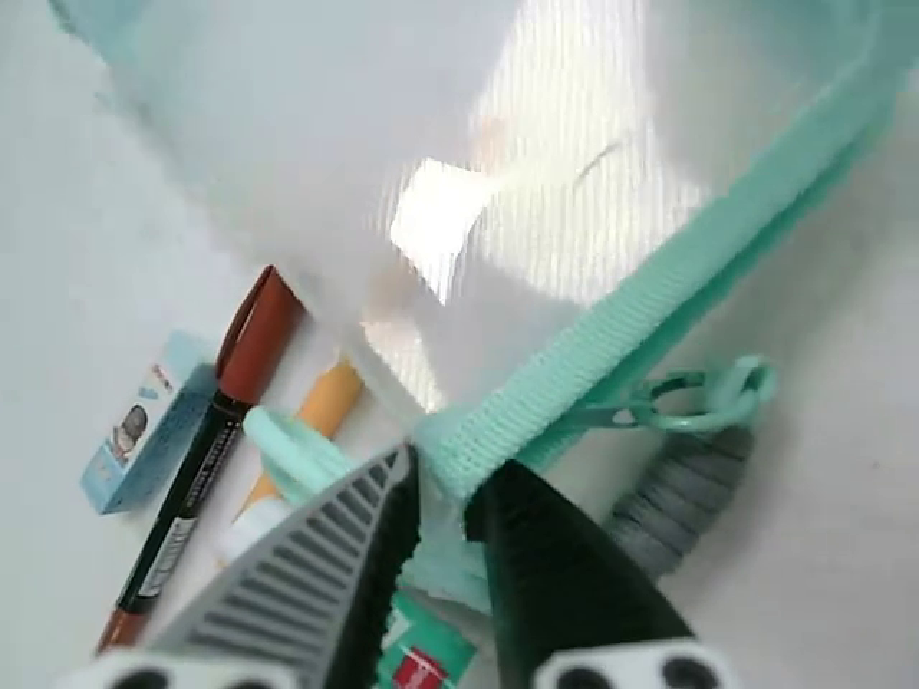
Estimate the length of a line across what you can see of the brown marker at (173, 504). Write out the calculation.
Real span: about 13.0 cm
Edge pixels: (102, 648), (285, 283)
Apparent span = sqrt((285 - 102)^2 + (648 - 283)^2) = 408 px
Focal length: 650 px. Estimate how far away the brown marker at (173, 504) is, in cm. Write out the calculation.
Distance = focal length * real span / apparent span = 650 * 13.0 / 408 = 20.7 cm
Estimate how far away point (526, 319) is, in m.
0.16
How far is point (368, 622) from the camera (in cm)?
9.2
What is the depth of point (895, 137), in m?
0.13
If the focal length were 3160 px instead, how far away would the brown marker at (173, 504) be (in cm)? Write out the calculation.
Distance = focal length * real span / apparent span = 3160 * 13.0 / 408 = 100.7 cm
